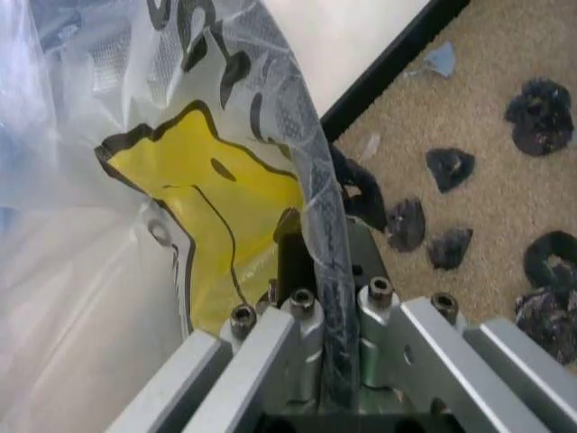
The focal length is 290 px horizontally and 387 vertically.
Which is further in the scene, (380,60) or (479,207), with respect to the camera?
(380,60)

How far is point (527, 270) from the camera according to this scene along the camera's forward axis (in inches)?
12.68

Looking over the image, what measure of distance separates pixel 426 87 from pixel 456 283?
0.24 metres

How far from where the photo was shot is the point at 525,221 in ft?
1.10

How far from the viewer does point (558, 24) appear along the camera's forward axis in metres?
0.37

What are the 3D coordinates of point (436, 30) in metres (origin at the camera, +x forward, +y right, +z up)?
(0.468, 0.245, 0.227)

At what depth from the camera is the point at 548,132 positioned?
0.35 metres

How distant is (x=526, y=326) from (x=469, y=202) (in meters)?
0.12

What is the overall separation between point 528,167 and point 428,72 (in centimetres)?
18.4

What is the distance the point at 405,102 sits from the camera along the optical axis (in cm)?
47.4

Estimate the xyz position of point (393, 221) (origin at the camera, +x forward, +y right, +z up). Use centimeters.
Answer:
(43.0, 15.9, -0.5)

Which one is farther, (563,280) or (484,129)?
(484,129)

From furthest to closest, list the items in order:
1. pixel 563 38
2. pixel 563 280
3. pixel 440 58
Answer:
pixel 440 58
pixel 563 38
pixel 563 280

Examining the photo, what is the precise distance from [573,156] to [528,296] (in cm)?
13.1

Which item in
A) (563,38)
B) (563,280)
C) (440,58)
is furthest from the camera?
(440,58)

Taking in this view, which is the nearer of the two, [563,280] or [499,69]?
[563,280]

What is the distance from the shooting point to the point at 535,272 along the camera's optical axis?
31.8cm

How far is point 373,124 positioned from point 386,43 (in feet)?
0.31

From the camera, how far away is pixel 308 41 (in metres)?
0.42

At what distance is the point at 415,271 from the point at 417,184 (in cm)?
9.8

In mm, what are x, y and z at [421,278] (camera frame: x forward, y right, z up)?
(385, 180, -61)

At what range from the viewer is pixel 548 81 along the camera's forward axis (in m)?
0.36

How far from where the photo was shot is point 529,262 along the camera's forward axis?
0.32 metres
